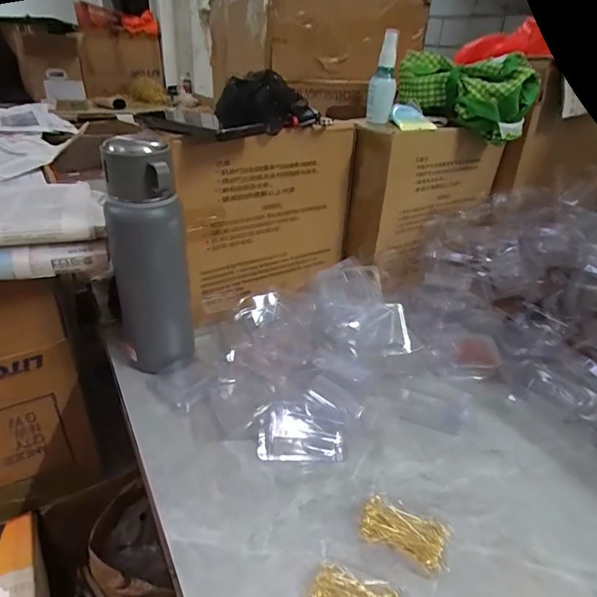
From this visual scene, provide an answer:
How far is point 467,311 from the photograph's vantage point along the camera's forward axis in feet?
2.140

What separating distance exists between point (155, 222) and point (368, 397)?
0.320 metres

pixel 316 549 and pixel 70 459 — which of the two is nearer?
pixel 316 549

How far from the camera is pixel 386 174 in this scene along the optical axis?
606mm

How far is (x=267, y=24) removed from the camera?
2.357 ft

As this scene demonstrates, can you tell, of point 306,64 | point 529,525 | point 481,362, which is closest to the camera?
point 529,525

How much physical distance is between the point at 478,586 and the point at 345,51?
0.812 metres

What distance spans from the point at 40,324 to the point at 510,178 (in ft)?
2.660

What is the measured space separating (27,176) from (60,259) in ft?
1.568

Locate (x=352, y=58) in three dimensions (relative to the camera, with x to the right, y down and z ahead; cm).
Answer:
(10.0, -44.3, 76.0)

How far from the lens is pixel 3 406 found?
0.598 metres

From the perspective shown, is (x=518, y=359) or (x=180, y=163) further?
(x=518, y=359)

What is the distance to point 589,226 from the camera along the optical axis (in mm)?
661

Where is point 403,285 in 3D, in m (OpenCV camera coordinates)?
(0.187, -0.022, 0.735)

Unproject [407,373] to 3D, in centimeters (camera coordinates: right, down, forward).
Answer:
(14.1, 9.8, 53.4)

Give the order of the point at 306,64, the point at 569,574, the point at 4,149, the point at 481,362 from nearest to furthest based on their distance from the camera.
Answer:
the point at 569,574, the point at 481,362, the point at 306,64, the point at 4,149

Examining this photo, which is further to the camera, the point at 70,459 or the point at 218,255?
the point at 70,459

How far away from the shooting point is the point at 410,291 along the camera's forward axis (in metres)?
0.694

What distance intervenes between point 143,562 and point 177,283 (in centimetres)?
45.6

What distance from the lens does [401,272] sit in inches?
28.60

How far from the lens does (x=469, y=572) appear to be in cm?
33.9

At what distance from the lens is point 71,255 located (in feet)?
1.555

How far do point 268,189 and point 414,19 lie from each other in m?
0.476
